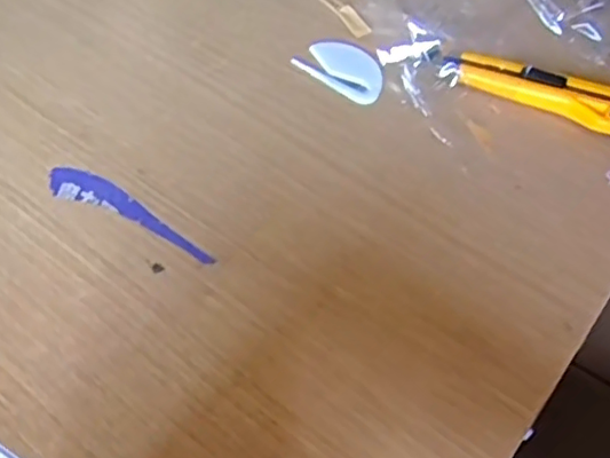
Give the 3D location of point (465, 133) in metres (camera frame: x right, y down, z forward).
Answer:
(0.108, -0.065, 0.466)

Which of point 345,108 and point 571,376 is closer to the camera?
point 345,108

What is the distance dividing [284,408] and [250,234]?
0.370ft

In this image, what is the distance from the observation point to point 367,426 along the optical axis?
0.350m

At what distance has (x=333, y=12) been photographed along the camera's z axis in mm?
548

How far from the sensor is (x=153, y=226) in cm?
41.8

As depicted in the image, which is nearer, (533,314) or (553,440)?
(533,314)

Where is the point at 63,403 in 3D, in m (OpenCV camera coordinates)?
(-0.124, 0.090, 0.347)

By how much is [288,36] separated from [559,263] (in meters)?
0.264

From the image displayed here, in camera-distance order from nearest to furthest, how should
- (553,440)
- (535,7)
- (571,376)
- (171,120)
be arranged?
1. (171,120)
2. (535,7)
3. (571,376)
4. (553,440)

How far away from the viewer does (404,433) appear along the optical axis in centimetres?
34.8

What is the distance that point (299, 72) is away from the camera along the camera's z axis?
0.508 m

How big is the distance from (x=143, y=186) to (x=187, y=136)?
5.1 centimetres

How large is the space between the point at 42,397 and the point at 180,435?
7.4cm

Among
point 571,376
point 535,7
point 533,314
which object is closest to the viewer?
point 533,314

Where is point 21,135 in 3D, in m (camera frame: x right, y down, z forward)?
(-0.191, -0.063, 0.457)

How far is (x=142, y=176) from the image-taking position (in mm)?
442

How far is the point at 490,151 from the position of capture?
0.464 m

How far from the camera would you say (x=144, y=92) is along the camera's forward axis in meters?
0.491

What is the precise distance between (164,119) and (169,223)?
9.3 cm

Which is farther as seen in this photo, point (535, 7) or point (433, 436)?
point (535, 7)

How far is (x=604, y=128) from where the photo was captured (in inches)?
18.43

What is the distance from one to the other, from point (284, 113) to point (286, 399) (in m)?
0.210
